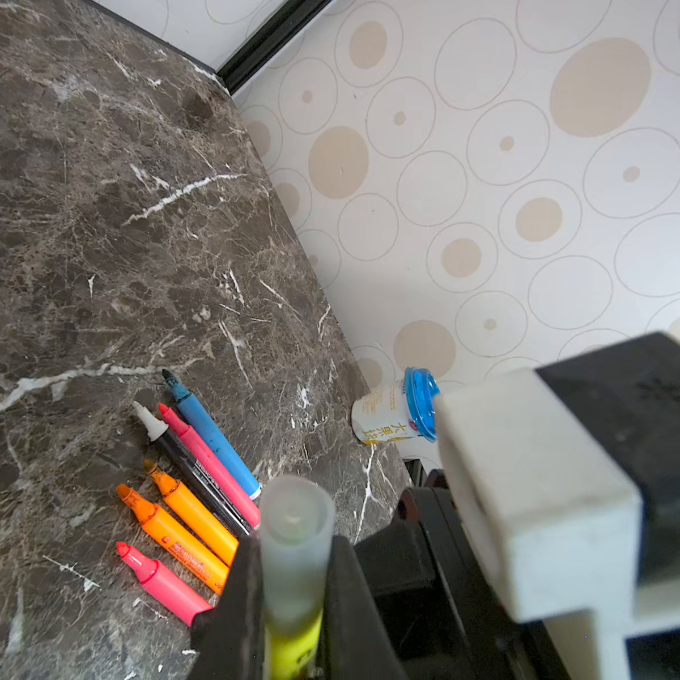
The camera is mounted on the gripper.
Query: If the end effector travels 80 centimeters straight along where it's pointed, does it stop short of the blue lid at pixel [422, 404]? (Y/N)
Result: N
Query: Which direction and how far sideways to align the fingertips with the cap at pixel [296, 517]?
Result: 0.1 centimeters right
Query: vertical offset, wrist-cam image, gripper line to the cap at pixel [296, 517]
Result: 2.6 centimeters up
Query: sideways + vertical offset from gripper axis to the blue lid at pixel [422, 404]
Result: 16.6 centimeters right, then 19.7 centimeters down
